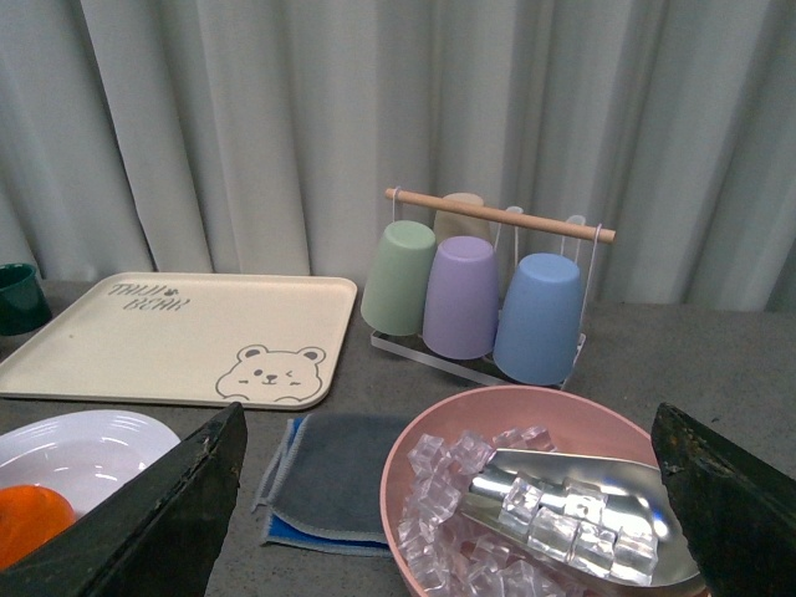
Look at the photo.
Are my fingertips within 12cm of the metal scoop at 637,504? No
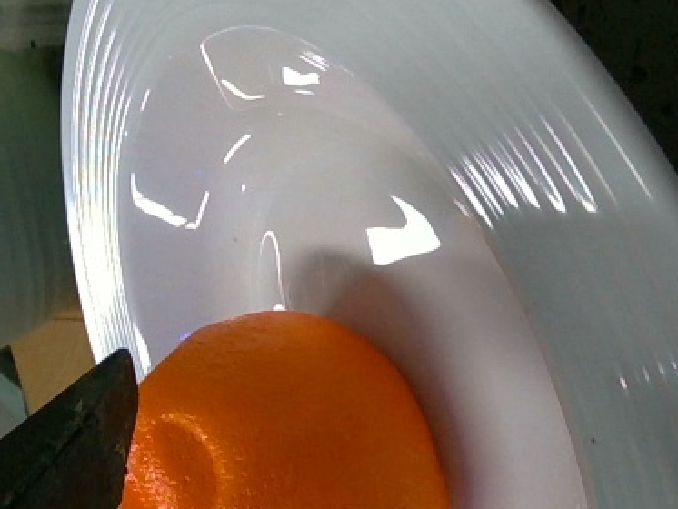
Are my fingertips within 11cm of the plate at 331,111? Yes
